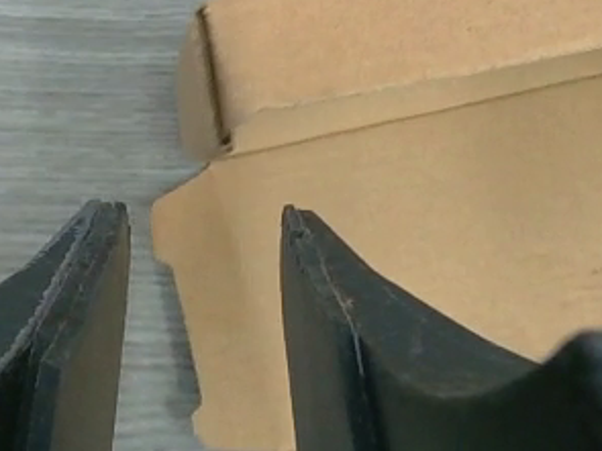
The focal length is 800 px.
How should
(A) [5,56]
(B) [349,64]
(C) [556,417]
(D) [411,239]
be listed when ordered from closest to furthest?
(C) [556,417], (B) [349,64], (A) [5,56], (D) [411,239]

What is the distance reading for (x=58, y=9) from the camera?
21.2cm

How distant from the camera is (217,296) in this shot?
217 millimetres

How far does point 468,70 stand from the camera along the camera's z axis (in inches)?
5.51

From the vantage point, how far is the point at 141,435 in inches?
8.43

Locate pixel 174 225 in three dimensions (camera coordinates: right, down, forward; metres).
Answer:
(-0.034, 0.000, 0.216)

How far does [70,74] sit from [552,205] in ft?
0.465

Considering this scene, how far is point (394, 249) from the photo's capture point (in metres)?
0.229

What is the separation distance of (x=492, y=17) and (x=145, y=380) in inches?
5.12

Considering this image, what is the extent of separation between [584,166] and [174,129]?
120 mm

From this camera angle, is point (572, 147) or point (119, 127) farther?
point (572, 147)

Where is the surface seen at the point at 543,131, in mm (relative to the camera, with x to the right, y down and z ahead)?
(70, -28, 239)

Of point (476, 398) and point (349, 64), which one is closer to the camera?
point (476, 398)

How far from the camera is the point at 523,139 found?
238 millimetres

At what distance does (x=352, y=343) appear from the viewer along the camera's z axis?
0.283 feet

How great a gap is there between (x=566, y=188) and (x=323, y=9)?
127mm

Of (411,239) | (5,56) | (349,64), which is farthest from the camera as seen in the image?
(411,239)

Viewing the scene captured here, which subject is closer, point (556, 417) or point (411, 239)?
point (556, 417)

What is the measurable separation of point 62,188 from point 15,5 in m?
0.053

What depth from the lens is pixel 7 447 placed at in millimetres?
63

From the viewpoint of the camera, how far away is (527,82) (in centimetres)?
23.8

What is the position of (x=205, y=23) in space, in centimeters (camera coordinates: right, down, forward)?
(-1.7, -3.5, 13.7)

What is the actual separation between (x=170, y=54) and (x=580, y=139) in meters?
0.122
